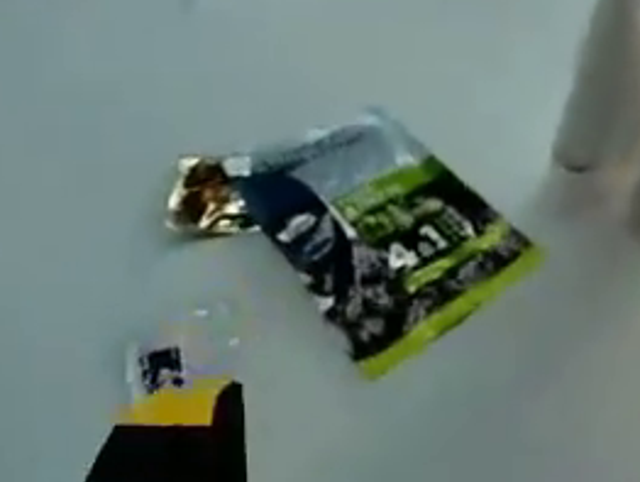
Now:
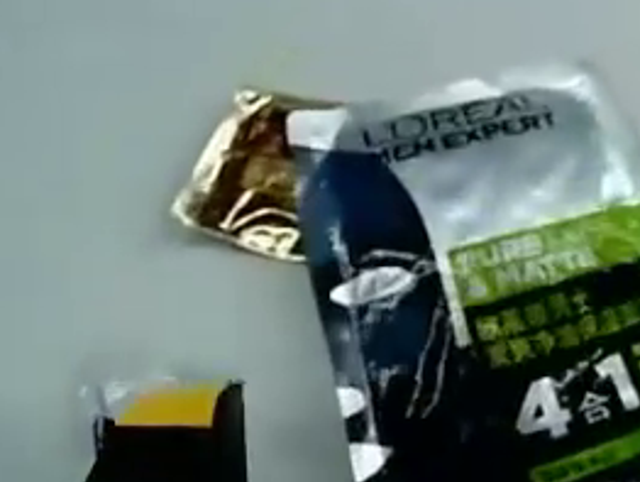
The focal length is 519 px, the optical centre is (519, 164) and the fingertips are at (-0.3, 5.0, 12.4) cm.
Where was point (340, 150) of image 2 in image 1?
[255, 173]
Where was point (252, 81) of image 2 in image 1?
[183, 152]
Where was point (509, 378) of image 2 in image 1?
[378, 245]
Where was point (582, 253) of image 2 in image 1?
[395, 186]
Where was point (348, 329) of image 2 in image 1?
[290, 250]
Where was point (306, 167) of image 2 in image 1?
[237, 186]
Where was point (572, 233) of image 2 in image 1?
[388, 180]
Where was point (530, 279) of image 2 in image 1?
[374, 202]
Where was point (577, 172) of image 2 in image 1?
[382, 156]
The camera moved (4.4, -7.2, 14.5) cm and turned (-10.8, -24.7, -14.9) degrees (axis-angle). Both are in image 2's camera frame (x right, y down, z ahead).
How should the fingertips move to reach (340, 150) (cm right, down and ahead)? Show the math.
Match in image 1: (255, 173)
Lens distortion: too large to triangulate
Depth ~ 16.9 cm
Right of the camera ~ -6.1 cm
Down from the camera ~ -0.5 cm
Offset = (right, down, depth) - fingertips = (-6.1, -0.5, 16.9) - (-0.3, 5.0, 12.4) = (-5.8, -5.5, 4.5) cm
Would closing now pinch that exact spot? no
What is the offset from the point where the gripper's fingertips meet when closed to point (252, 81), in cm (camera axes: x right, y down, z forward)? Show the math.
Match in image 1: (183, 152)
Lens distortion: too large to triangulate
Depth ~ 19.0 cm
Right of the camera ~ -10.9 cm
Down from the camera ~ -3.4 cm
Offset = (right, down, depth) - fingertips = (-10.9, -3.4, 19.0) - (-0.3, 5.0, 12.4) = (-10.6, -8.4, 6.6) cm
Would closing now pinch that exact spot? no
